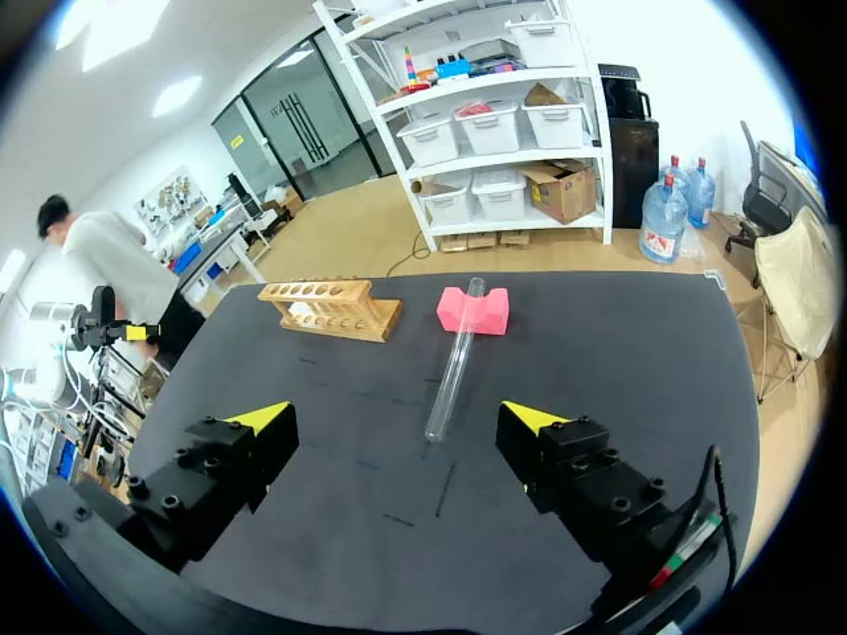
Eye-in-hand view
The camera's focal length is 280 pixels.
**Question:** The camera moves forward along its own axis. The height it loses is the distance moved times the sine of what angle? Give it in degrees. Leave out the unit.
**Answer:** 45

